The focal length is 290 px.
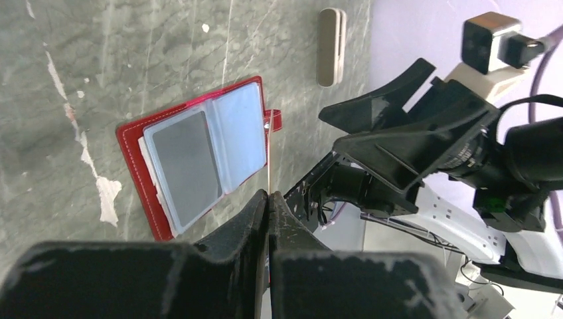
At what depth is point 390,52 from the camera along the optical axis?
65.7 centimetres

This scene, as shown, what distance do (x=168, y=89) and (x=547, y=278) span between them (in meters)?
0.589

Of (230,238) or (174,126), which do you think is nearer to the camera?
(230,238)

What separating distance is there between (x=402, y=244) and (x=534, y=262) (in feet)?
1.661

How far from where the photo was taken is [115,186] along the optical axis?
195 millimetres

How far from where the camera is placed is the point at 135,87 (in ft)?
0.636

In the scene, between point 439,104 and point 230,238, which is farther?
point 439,104

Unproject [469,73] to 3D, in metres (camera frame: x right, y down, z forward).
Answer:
(0.180, -0.084, 0.271)

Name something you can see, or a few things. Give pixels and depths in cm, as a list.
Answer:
- grey card (186, 163): 23.2 cm

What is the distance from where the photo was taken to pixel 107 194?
0.192 metres

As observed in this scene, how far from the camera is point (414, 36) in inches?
24.35

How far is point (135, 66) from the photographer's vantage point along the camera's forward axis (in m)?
0.190

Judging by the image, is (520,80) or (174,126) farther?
(520,80)

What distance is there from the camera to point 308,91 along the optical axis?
411mm

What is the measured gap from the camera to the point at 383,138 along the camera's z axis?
246 millimetres

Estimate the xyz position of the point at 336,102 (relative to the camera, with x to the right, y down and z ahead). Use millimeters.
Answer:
(101, -106, 513)

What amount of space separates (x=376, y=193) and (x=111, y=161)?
38.8cm

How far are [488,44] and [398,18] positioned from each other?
444mm
